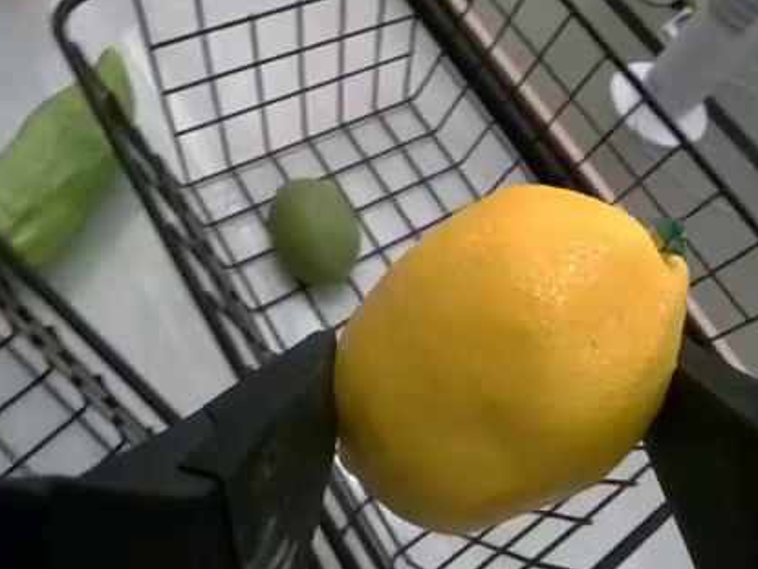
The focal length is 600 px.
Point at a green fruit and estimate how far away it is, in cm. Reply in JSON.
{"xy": [310, 214], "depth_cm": 31.1}
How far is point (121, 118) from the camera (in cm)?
23.3
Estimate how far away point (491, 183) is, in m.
0.397
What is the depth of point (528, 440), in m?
0.082
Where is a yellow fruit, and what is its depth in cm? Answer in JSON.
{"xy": [509, 343], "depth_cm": 8.2}
